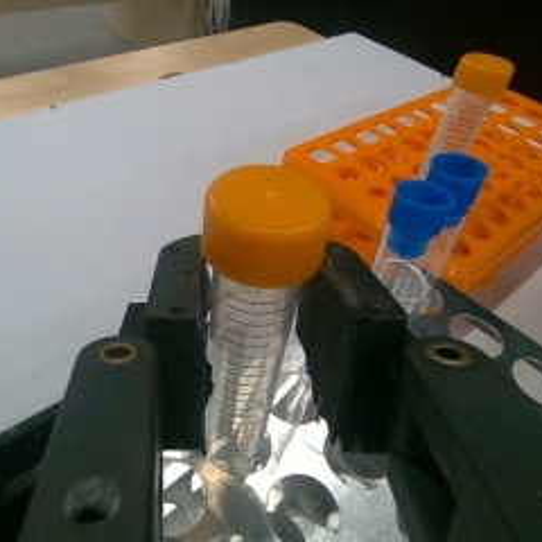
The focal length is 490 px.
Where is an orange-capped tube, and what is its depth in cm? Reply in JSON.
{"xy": [267, 215], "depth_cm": 8.3}
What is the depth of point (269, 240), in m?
0.08
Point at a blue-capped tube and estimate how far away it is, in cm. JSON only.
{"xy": [421, 208], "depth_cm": 13.2}
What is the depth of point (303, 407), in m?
0.14
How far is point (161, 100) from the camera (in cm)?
41.4
